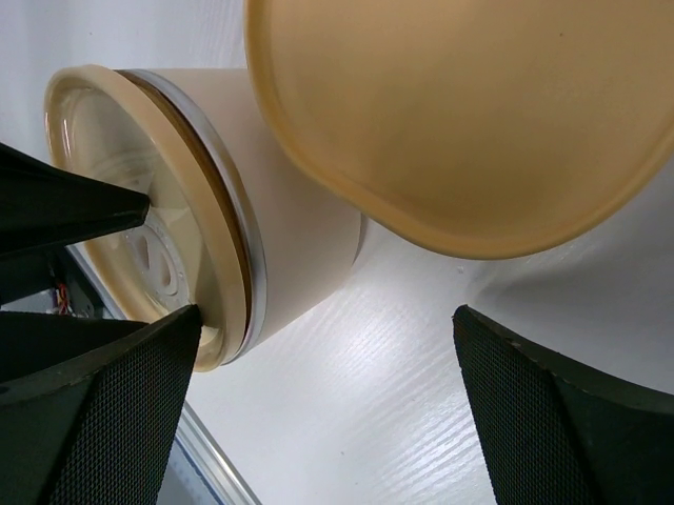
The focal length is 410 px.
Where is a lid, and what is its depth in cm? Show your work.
Pixel: (108, 132)
Edge pixels: (59, 73), (232, 354)
Apparent span = sqrt((232 - 59)^2 + (354 - 73)^2) = 330 px
True span ≈ 10.4 cm
Depth = focal length * true span / apparent span = 410 * 10.4 / 330 = 12.9 cm
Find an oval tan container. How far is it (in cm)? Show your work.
Pixel: (275, 237)
Edge pixels: (85, 66), (289, 322)
Apparent span = sqrt((289 - 85)^2 + (322 - 66)^2) = 327 px
True span ≈ 10.4 cm
Depth = focal length * true span / apparent span = 410 * 10.4 / 327 = 13.0 cm
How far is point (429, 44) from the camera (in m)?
0.085
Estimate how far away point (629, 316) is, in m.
0.121
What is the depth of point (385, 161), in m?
0.100
